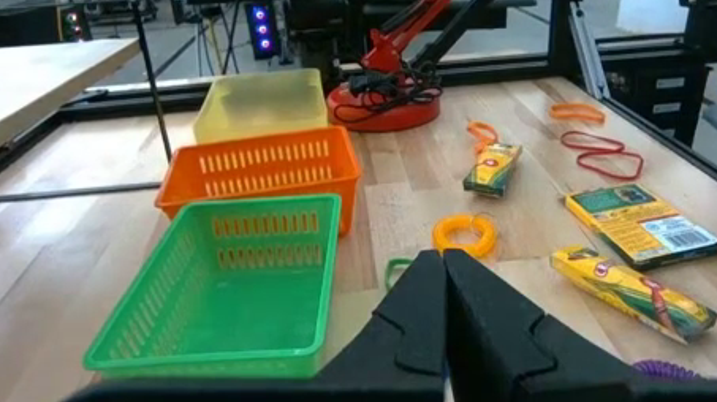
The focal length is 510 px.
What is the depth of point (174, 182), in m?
0.42
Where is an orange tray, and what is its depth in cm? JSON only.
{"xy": [303, 160], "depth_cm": 48.0}
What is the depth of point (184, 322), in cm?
32.7
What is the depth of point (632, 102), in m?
0.79
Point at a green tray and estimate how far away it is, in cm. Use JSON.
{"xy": [222, 310], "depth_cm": 34.6}
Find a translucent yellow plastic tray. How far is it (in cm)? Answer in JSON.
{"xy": [260, 103], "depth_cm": 65.5}
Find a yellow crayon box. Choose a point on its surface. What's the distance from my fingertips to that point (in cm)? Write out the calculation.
Where the fingertips would meet: at (444, 268), depth ≈ 11.0 cm
Yellow crayon box: at (662, 307), depth ≈ 29.5 cm
Forward = object depth - fingertip depth = 29.5 - 11.0 = 18.5 cm
Right of the fingertips ≈ 14.3 cm
Down from the fingertips ≈ 5.5 cm
Distance = √(forward² + right² + down²) = √(18.5² + 14.3² + 5.5²) = 24.0 cm
